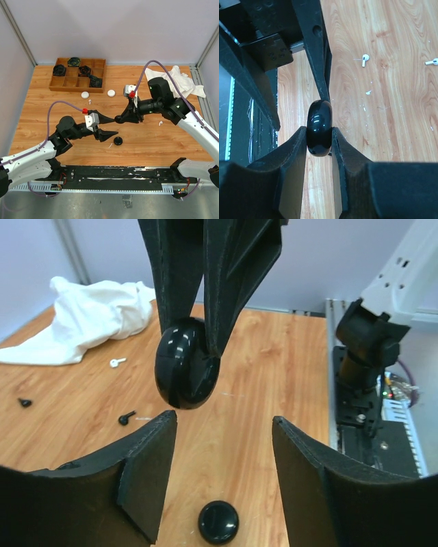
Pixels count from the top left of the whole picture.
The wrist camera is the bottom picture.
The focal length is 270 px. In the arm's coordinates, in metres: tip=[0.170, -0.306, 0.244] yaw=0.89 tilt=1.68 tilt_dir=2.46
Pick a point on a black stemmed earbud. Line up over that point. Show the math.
Black stemmed earbud: at (126, 417)
Where the gripper would land: (230, 538)
Offset right in the picture ≈ -0.170 m
Offset up in the picture ≈ 0.179 m
Picture right, in the arm's axes = (cos(yaw), sin(yaw)) = (cos(0.89), sin(0.89)) = (0.629, 0.777)
Picture up, in the arm's axes = (-sin(yaw), cos(yaw)) = (-0.777, 0.629)
Move = offset right · picture right + offset up · picture up = -0.170 · (0.629, 0.777) + 0.179 · (-0.777, 0.629) = (-0.246, -0.019) m
Target = tip + move = (0.170, -0.306) + (-0.246, -0.019) = (-0.076, -0.325) m
Length of the move = √((-0.246)² + (-0.019)²) = 0.247 m
Already lined up (within 0.02 m)? 0.247 ≥ 0.02, so no
